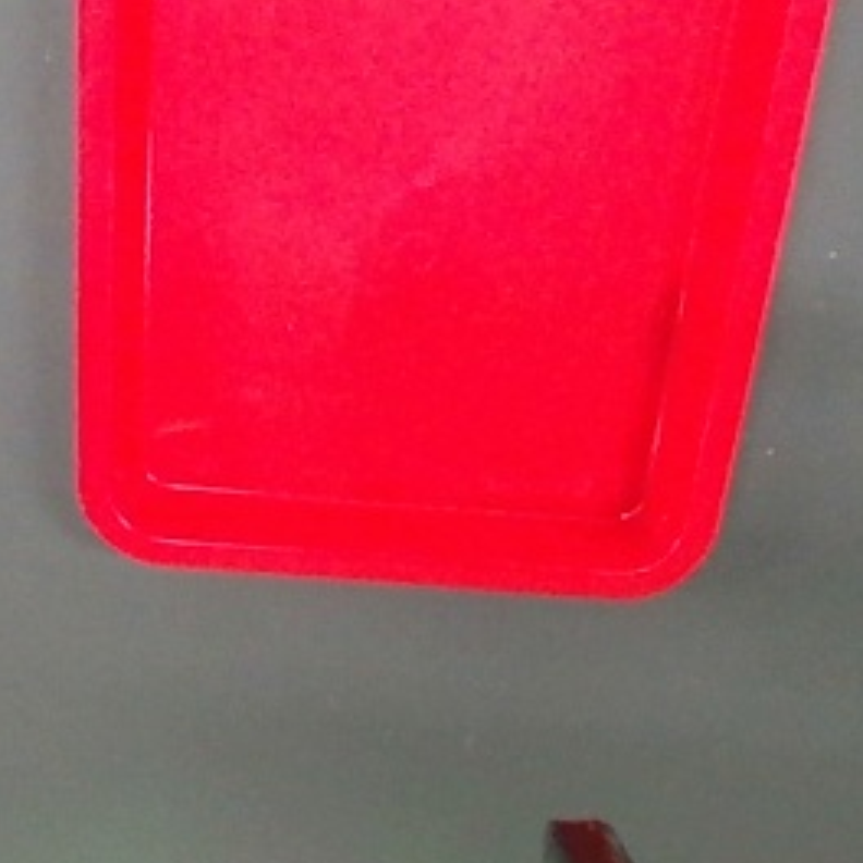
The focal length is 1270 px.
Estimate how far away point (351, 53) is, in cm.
47.8
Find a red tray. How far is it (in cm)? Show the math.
Pixel: (442, 125)
Opposite edges: (76, 114), (797, 156)
Size in the image = √((797 − 76)² + (156 − 114)²) = 722 px
True size ≈ 26.6 cm
Depth = focal length × true size ÷ size in the image = 1270 × 26.6 ÷ 722 = 46.8 cm
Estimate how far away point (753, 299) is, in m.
0.485
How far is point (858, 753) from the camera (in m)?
0.583
